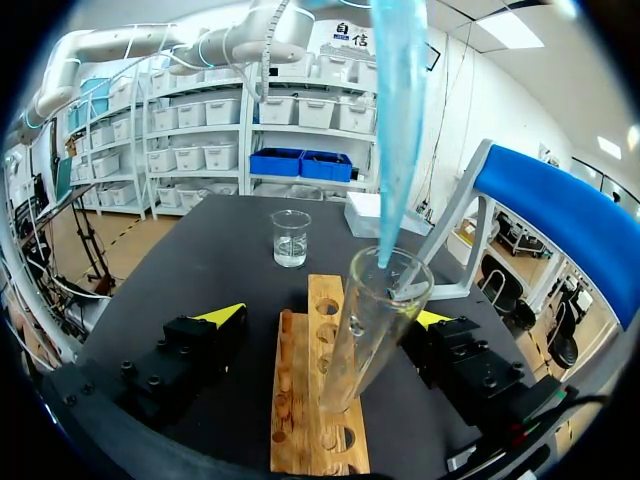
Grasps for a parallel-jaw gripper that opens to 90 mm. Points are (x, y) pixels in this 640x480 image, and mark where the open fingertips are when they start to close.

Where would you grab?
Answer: [[264, 233], [315, 235]]

